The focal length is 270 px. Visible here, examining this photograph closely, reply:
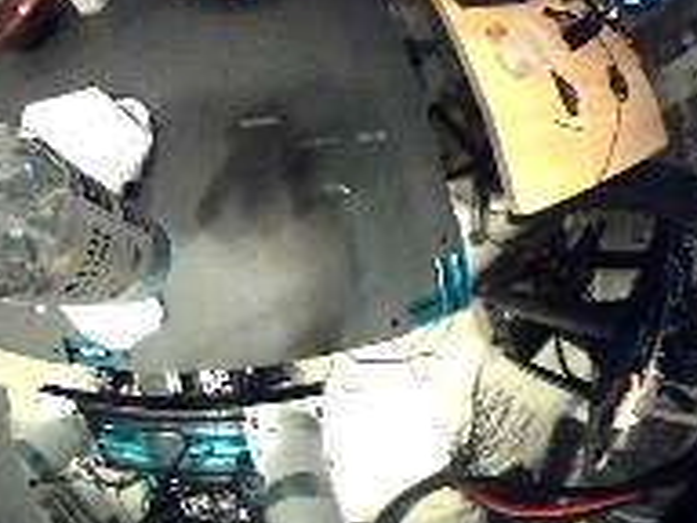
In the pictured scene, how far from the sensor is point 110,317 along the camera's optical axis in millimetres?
274

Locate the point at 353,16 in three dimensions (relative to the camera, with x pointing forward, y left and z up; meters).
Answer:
(0.328, -0.028, 0.388)

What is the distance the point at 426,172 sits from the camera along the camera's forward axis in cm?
37.6

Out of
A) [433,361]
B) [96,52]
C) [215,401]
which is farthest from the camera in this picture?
[433,361]

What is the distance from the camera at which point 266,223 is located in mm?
331

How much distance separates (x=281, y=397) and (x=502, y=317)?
3.503ft

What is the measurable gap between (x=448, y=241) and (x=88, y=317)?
502 mm

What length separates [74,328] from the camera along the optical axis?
0.279m

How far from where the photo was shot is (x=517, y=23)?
1.093 ft

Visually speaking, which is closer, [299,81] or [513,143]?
[299,81]

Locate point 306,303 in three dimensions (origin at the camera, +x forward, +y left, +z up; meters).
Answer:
(0.353, 0.051, -0.054)

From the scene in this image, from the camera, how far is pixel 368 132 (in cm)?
35.1

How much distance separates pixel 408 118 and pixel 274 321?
337 millimetres

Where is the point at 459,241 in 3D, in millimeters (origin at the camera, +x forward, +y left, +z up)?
(399, -162, 23)

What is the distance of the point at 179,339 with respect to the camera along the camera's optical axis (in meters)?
0.319

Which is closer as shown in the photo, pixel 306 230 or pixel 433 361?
pixel 306 230

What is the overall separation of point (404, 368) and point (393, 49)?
4.166ft

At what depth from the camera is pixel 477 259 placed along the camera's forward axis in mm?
1306

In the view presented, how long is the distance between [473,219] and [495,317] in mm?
459

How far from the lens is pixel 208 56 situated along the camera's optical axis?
0.283m

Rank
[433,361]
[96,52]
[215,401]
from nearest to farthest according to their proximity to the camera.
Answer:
[96,52]
[215,401]
[433,361]

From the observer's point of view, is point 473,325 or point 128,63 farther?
point 473,325

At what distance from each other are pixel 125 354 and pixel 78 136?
0.976 feet
